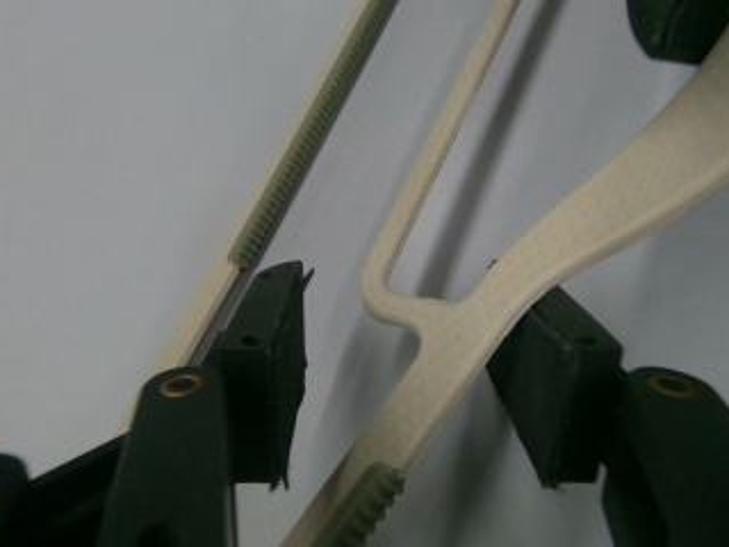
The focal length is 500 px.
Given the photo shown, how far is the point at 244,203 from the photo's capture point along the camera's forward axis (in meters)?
0.149

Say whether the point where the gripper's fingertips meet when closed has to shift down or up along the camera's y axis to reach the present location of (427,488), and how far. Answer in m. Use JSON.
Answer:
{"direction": "down", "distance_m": 0.038}

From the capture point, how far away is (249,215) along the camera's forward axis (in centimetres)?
14.7

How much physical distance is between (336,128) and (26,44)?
0.588ft

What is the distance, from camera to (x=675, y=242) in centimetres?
10.8

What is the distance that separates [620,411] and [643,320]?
45 millimetres

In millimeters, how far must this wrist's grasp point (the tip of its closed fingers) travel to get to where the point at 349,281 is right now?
19

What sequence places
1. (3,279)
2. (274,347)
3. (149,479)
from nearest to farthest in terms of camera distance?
1. (149,479)
2. (274,347)
3. (3,279)

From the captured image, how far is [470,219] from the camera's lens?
12.5 centimetres

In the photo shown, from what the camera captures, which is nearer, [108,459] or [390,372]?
[108,459]

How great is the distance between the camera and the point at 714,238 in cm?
10.6

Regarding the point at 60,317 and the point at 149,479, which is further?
the point at 60,317

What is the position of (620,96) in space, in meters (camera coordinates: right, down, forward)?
(0.063, -0.044, 0.124)

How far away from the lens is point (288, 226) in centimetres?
14.2

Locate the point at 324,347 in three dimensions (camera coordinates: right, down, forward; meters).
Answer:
(-0.010, 0.019, 0.125)

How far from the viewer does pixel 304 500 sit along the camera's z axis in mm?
113

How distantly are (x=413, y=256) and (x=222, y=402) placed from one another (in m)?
0.072

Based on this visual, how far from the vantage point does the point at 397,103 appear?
0.475 feet

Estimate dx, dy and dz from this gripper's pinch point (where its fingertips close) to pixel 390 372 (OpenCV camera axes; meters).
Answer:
(0.001, 0.016, 0.004)

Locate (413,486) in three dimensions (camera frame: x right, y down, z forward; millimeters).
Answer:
(10, 46, 107)

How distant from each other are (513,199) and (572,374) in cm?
6.4

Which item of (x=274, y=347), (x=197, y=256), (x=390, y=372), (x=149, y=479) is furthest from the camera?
(x=197, y=256)

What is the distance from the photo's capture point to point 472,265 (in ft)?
0.396

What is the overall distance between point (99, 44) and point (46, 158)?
0.184 ft

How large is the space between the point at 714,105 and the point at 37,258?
7.64 inches

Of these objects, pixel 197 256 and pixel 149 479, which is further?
pixel 197 256

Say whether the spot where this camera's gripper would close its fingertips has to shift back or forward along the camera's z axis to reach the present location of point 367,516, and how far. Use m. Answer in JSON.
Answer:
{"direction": "back", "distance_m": 0.042}
